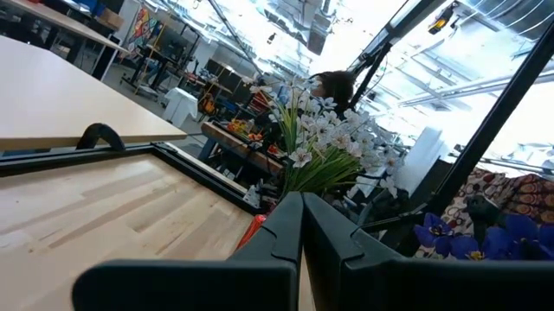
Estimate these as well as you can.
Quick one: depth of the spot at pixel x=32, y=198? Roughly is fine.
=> It's roughly 15 inches from the lens.
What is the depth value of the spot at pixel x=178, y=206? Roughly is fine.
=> About 23 inches from the camera.
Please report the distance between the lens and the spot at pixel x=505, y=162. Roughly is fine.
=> Maybe 140 inches.
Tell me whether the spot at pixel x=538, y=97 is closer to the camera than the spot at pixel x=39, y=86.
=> no
